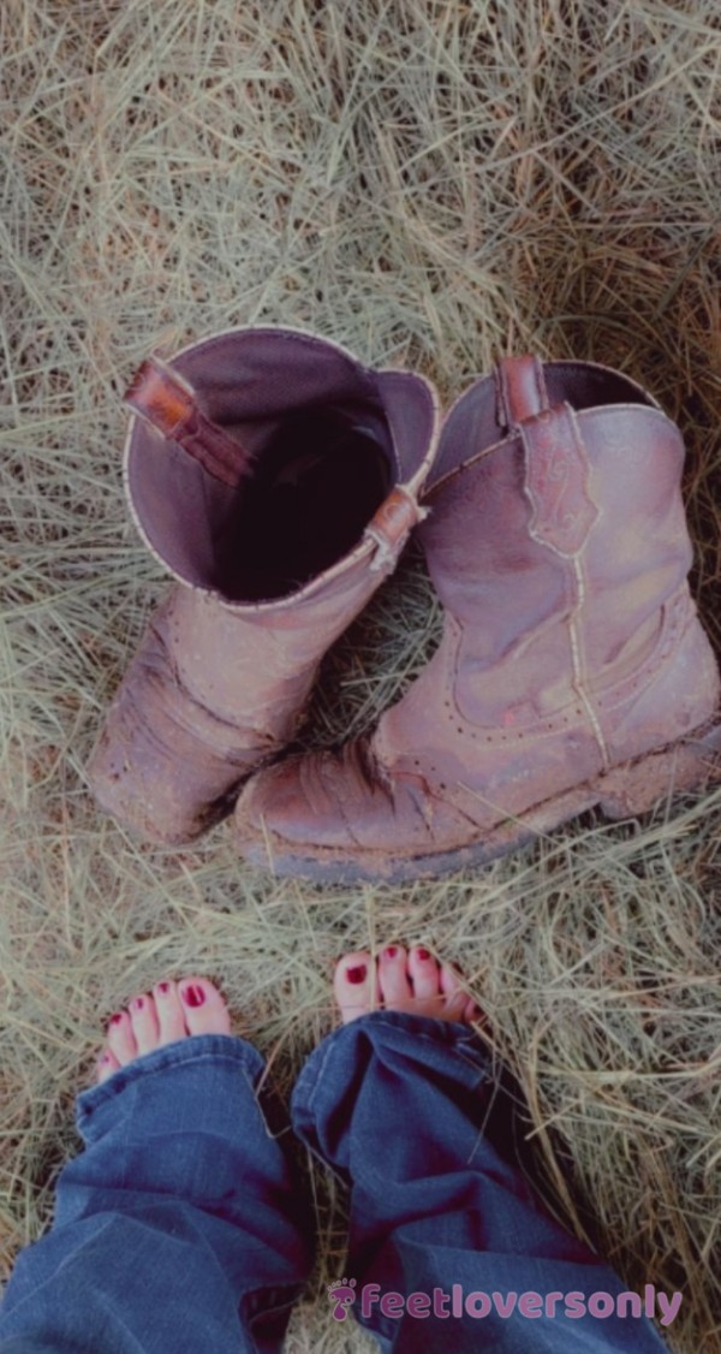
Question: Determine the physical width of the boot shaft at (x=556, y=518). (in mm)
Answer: Around 181 mm

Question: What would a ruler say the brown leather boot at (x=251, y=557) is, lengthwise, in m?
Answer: Around 0.304 m

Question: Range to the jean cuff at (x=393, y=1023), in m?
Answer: Around 1.229 m

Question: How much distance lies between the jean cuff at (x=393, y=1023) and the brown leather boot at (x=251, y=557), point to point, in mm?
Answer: Around 344 mm

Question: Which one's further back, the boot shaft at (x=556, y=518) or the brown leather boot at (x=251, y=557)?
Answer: The brown leather boot

